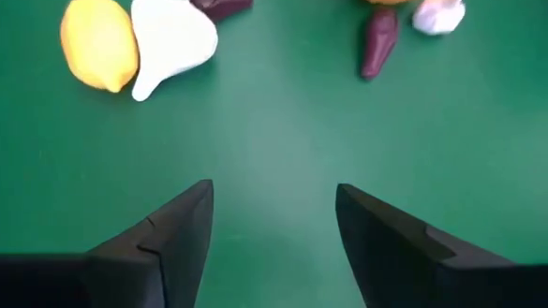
Operator: In Hebrew reading order, which of the eggplant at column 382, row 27 or the yellow lemon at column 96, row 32 would be read first?
Robot: The eggplant.
Operator: If the yellow lemon were pushed directly away from the centre of the photo, which way would it move in the image, right or left?
Robot: Left.
Operator: If this photo were mirrored left to right, would the eggplant end up on the left half?
Robot: Yes.
